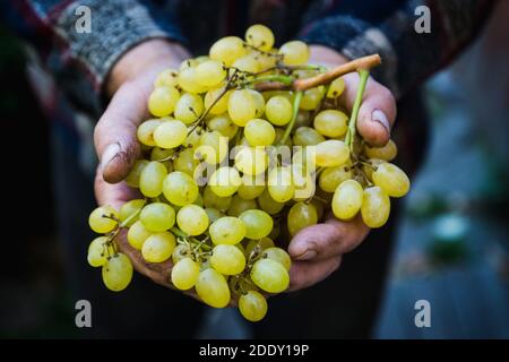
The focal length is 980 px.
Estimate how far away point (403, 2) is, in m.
0.703
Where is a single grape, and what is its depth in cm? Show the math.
Pixel: (347, 199)
Edges: (341, 218), (354, 180)
Span in the image = sqrt((354 - 341)**2 + (218 - 180)**2) = 40 px
Actual span ~ 2.4 cm
Distance from the camera = focal length * actual span / span in the image = 980 * 2.4 / 40 = 58.8 cm
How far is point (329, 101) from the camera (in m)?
0.621
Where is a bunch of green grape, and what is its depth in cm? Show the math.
Pixel: (240, 172)
Edges: (106, 285), (344, 86)
Span in the image = sqrt((344 - 106)**2 + (285 - 86)**2) = 310 px
Actual span ~ 18.5 cm
Distance from the camera = focal length * actual span / span in the image = 980 * 18.5 / 310 = 58.5 cm
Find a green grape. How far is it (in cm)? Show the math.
Pixel: (374, 207)
Edges: (374, 226), (376, 186)
Span in the image = sqrt((376 - 374)**2 + (226 - 186)**2) = 40 px
Actual span ~ 2.4 cm
Distance from the camera = focal length * actual span / span in the image = 980 * 2.4 / 40 = 58.8 cm
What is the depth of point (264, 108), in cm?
59.5
